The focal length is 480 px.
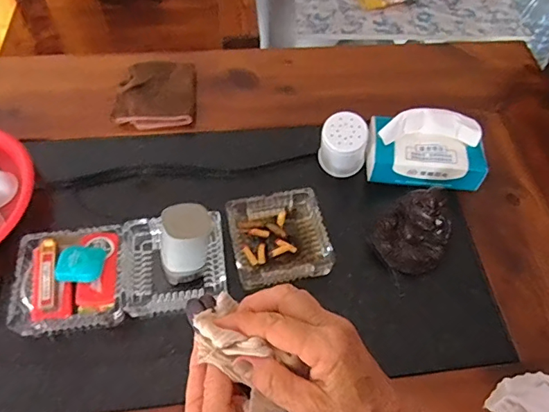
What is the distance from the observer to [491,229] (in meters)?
0.640

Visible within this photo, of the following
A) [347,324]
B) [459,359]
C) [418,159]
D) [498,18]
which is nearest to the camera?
[347,324]

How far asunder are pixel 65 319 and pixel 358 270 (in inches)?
13.87

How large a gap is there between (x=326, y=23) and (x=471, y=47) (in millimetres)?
412

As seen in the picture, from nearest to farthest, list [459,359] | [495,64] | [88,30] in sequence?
1. [459,359]
2. [495,64]
3. [88,30]

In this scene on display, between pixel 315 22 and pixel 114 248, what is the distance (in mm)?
804

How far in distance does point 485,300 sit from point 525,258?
3.39 inches

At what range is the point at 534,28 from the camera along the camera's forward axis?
5.088 ft

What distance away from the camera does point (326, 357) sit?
0.910ft

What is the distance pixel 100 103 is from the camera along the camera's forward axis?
2.476 ft

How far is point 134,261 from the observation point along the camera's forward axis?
24.13 inches

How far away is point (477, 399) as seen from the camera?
1.690 ft

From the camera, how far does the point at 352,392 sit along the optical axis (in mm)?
274

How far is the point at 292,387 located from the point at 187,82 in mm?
588

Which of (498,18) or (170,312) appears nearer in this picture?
(170,312)

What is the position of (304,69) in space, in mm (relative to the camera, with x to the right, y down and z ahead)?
(52, -232, 808)

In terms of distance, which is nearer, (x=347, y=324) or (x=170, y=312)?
(x=347, y=324)

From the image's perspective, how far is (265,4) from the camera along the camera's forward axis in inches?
64.02

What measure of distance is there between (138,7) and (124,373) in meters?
1.150

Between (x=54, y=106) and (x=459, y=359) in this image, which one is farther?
(x=54, y=106)

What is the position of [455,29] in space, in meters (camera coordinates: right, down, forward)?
(0.440, -0.430, 1.136)

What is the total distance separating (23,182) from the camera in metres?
0.672

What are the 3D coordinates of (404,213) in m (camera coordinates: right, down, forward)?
(0.166, 0.010, 0.598)
